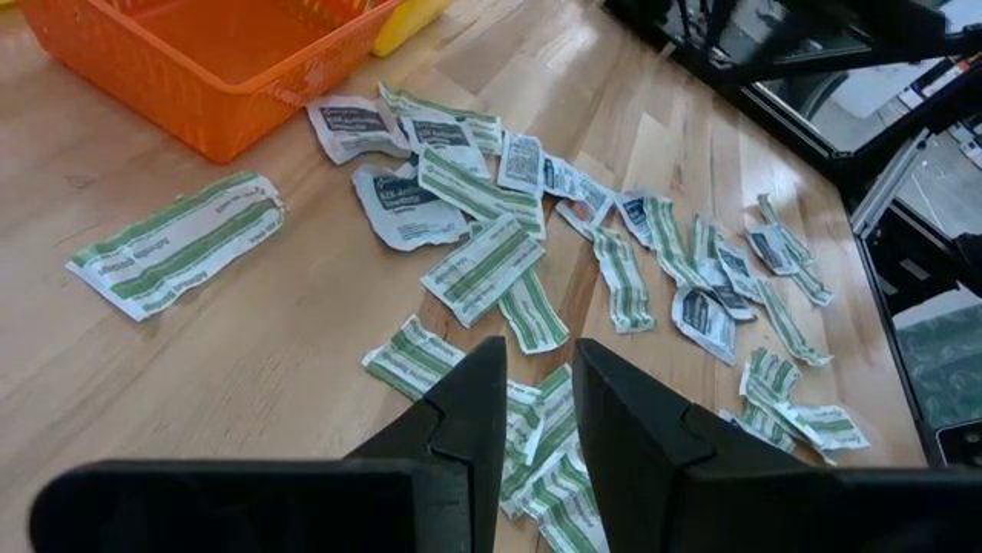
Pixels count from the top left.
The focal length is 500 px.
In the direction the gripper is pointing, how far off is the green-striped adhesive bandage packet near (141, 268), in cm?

8.5

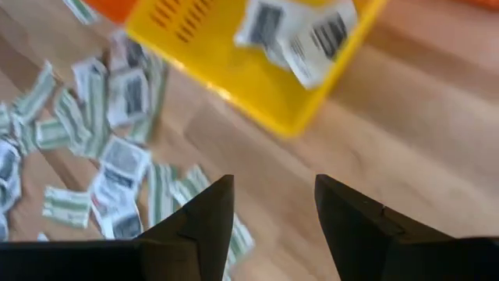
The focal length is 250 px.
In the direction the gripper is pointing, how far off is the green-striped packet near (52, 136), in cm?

17.8

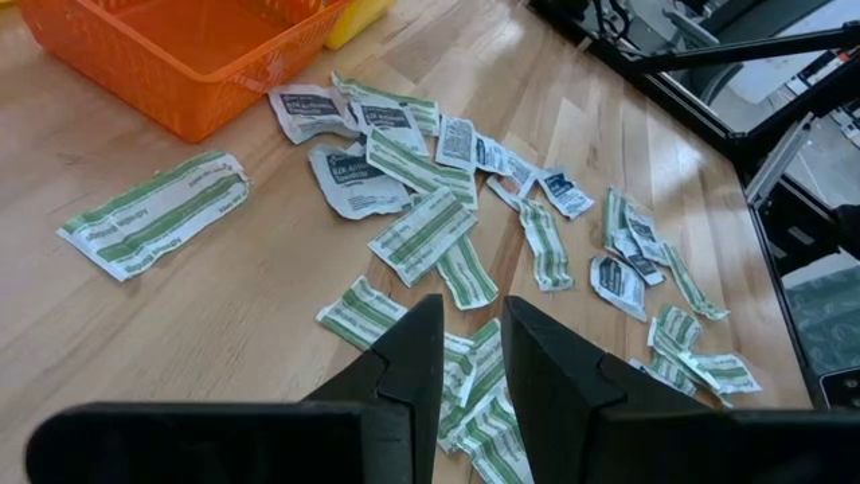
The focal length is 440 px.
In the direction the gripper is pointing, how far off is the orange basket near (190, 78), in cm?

9.7

